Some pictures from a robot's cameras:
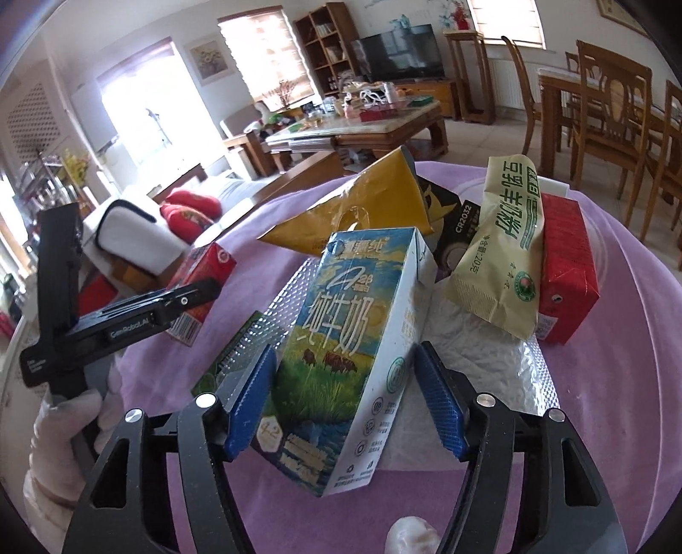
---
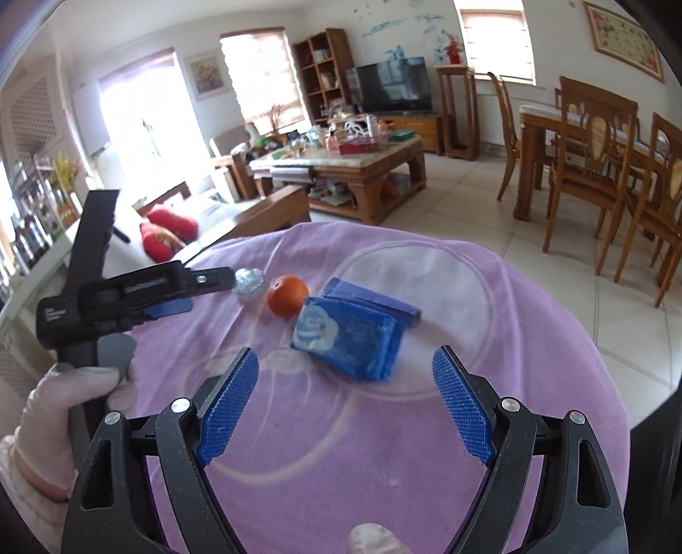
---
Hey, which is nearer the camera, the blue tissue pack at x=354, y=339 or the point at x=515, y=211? The blue tissue pack at x=354, y=339.
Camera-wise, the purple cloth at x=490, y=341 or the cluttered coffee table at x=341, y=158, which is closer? The purple cloth.
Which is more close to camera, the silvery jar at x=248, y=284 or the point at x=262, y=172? The silvery jar at x=248, y=284.
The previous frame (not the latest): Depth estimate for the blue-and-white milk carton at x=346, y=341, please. 10.0 centimetres.
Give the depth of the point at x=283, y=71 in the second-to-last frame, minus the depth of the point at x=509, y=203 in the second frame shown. 118.6 centimetres.
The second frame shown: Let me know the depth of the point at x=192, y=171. 272.7 centimetres.
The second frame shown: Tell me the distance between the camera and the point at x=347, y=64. 284.8 centimetres.
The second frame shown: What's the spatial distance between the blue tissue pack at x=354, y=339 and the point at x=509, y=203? 207.3 centimetres.
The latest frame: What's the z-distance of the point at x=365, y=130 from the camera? 185.7 centimetres.
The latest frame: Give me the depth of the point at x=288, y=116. 339.0 centimetres.
